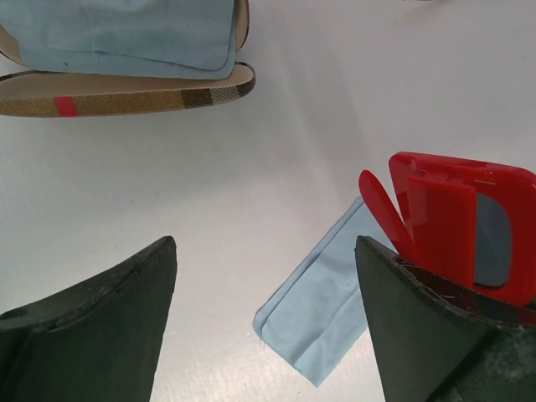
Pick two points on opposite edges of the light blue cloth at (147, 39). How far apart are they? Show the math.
Actual span ~ 13.6 cm
Endpoints: (17, 39), (234, 39)
Span in the image = 234 - 17 = 217 px
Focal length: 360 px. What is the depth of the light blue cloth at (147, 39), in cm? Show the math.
Distance from the camera = focal length * actual span / span in the image = 360 * 13.6 / 217 = 22.6 cm
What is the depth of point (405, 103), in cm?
27.5
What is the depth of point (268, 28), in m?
0.26
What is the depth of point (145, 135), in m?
0.25
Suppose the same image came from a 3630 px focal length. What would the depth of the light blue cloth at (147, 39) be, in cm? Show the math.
Distance from the camera = focal length * actual span / span in the image = 3630 * 13.6 / 217 = 227.5 cm
